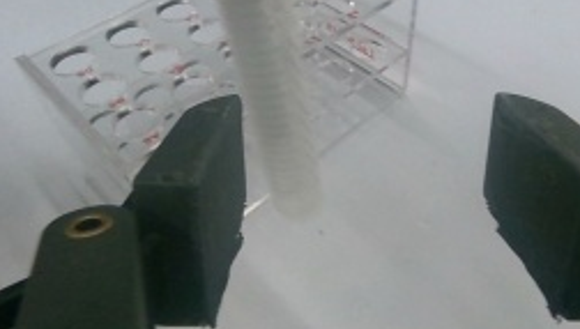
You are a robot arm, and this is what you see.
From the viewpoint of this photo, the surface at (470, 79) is 27 cm away.
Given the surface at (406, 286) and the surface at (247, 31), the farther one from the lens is the surface at (406, 286).
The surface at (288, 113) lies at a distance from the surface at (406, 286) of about 11 cm.
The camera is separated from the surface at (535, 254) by 9 cm.
